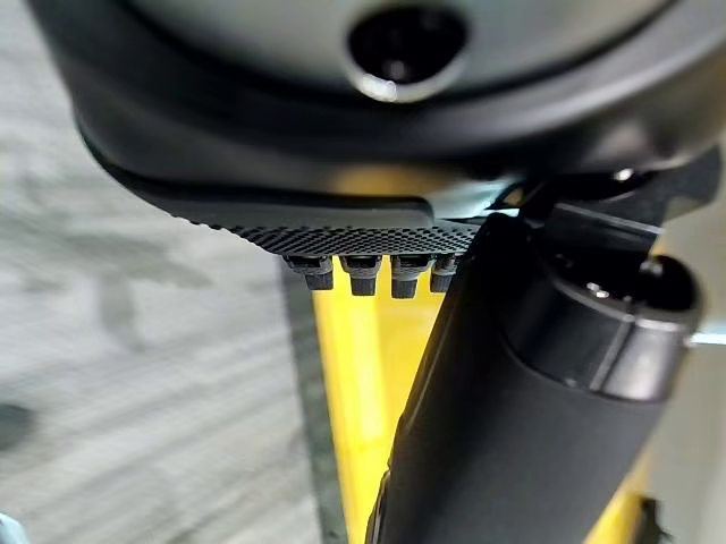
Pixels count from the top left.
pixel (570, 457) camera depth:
6.8 cm
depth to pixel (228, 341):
67.2 cm
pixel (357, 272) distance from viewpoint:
14.6 cm
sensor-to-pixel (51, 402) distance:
48.0 cm
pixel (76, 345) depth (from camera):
49.7 cm
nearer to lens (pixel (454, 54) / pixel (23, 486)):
pixel (454, 54)
